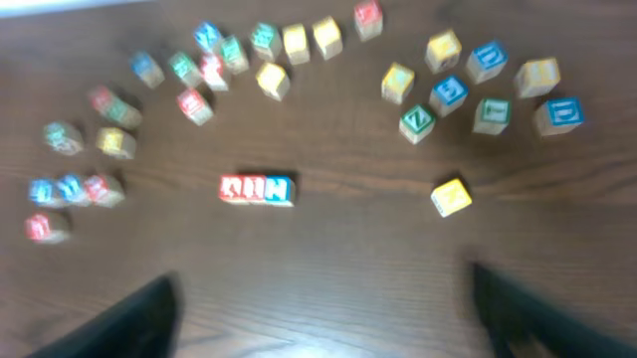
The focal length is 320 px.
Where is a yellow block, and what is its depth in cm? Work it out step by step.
Location: (450, 195)
Edge pixels: (436, 204), (465, 190)
Span in pixels = √((465 − 436)² + (204 − 190)²) = 32 px
Real span ≈ 3.5 cm
Depth = focal length × real span / span in pixels = 320 × 3.5 / 32 = 35.0 cm
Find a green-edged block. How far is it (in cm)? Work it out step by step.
Location: (419, 118)
Edge pixels: (409, 128), (427, 110)
Span in pixels = √((427 − 409)² + (128 − 110)²) = 25 px
Real span ≈ 3.0 cm
Depth = focal length × real span / span in pixels = 320 × 3.0 / 25 = 38.4 cm
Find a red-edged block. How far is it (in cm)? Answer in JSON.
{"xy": [368, 14], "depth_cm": 42.9}
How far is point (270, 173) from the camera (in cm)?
43.6
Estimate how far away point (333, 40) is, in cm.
43.4
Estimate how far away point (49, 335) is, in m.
0.45
